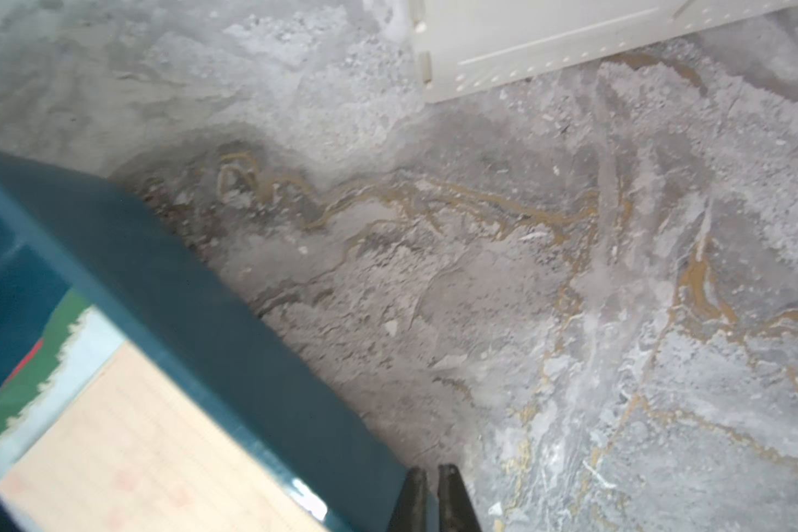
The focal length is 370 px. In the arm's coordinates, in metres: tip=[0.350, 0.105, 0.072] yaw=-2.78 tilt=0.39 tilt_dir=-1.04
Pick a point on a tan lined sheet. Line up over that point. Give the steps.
Tan lined sheet: pixel (135, 483)
Going straight down, the gripper lands at: (448, 396)
Error right in the picture ~ -0.119 m
Error up in the picture ~ -0.028 m
Picture right, in the arm's axes = (cos(yaw), sin(yaw)) = (cos(-2.78), sin(-2.78)) = (-0.935, -0.354)
Picture up, in the arm's axes = (-sin(yaw), cos(yaw)) = (0.354, -0.935)
Move = error right * picture right + error up * picture up = -0.119 * (-0.935, -0.354) + (-0.028) * (0.354, -0.935) = (0.101, 0.068) m
Goal = tip + move = (0.350, 0.105) + (0.101, 0.068) = (0.451, 0.173) m
Distance to move = sqrt(0.101**2 + 0.068**2) = 0.122 m
Already lined up (within 0.02 m)? 0.122 >= 0.02, so no
